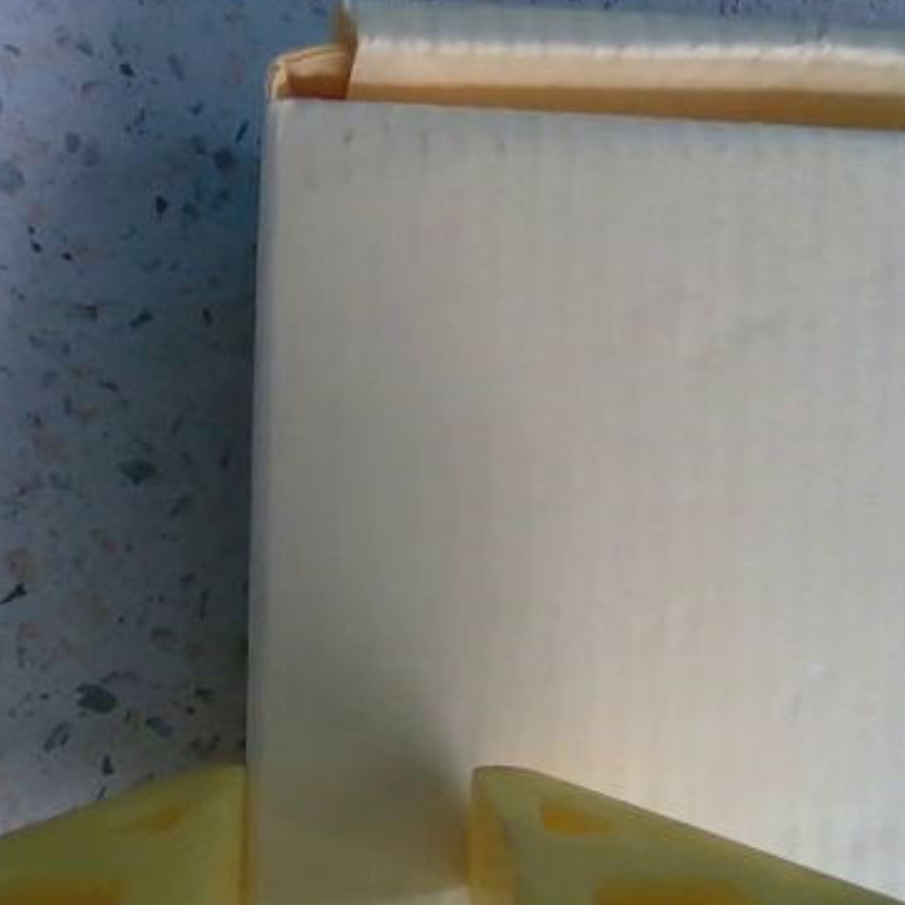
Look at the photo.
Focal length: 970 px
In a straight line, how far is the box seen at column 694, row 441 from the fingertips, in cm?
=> I'd put it at 5.0 cm.
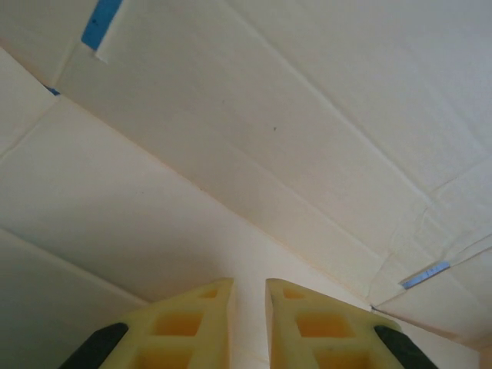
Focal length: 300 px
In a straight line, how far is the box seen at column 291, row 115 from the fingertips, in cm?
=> I'd put it at 5.7 cm.
